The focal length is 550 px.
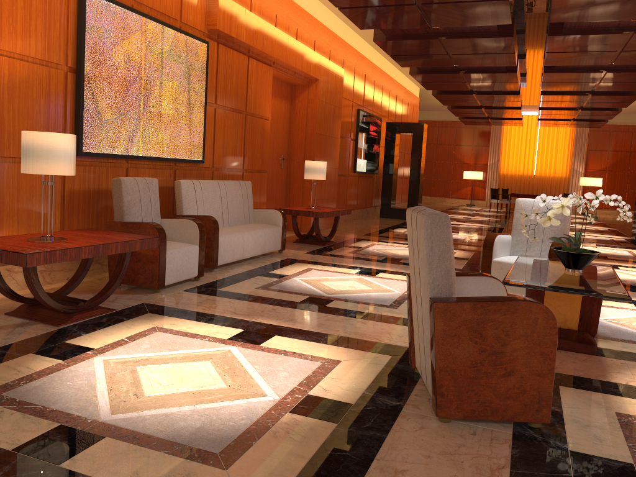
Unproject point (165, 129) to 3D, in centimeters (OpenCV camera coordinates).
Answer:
(-165, -94, 594)

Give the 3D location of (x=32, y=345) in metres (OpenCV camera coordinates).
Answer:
(-1.68, 0.76, 3.24)

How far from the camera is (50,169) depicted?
362cm

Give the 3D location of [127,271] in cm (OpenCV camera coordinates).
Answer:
(-164, 48, 475)

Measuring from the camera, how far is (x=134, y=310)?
4.12 metres

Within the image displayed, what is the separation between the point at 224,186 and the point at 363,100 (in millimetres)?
6969

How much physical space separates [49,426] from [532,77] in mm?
16192

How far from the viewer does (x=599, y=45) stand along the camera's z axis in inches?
330

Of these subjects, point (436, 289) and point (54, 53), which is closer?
point (436, 289)

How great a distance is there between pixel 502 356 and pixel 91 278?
3.97 meters

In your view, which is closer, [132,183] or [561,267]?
[561,267]

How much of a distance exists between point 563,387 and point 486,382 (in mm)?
882

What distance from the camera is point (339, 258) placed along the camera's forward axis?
7236 millimetres

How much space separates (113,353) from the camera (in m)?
3.19

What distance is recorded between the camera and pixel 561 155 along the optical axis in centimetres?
2330

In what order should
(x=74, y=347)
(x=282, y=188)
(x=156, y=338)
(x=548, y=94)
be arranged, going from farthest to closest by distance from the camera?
1. (x=548, y=94)
2. (x=282, y=188)
3. (x=156, y=338)
4. (x=74, y=347)

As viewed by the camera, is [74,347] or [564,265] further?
[564,265]

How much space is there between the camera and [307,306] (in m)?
4.56

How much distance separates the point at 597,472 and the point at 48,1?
4.87 metres

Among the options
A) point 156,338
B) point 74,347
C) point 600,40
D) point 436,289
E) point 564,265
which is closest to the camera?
point 436,289

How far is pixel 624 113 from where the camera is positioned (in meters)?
22.3

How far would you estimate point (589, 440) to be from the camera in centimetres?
245

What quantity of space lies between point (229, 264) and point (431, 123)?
20.6 metres
